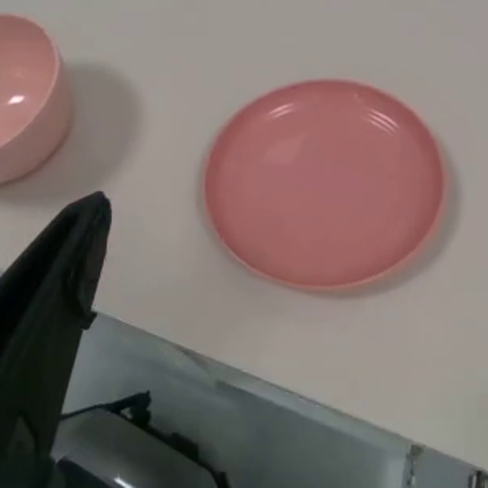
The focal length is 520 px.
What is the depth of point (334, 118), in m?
0.399
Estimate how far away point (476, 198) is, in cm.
36.4
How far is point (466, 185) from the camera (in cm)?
36.9
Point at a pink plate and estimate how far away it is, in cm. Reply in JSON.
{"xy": [324, 168], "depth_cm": 39.1}
